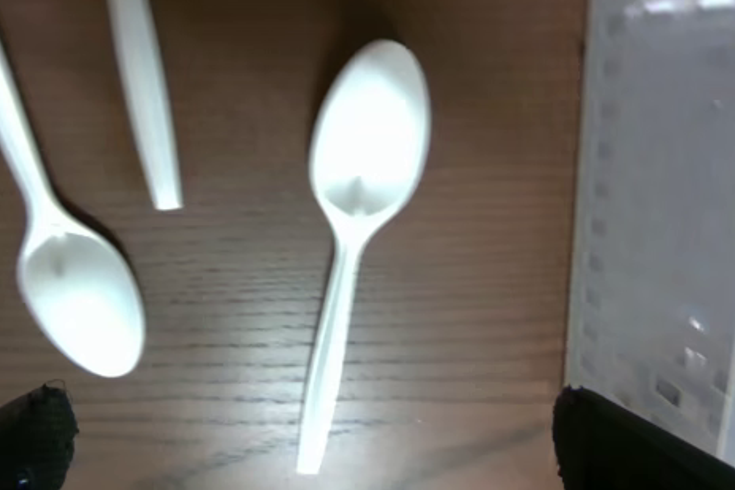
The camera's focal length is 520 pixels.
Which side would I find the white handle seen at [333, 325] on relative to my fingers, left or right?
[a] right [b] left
a
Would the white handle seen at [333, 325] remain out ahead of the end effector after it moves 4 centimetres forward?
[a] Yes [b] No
a
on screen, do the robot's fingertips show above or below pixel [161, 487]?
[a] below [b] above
b
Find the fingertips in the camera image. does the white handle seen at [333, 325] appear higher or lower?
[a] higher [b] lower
a
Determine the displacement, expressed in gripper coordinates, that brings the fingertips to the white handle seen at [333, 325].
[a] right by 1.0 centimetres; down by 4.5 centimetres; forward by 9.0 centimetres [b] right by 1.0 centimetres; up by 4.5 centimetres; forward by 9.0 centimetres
a
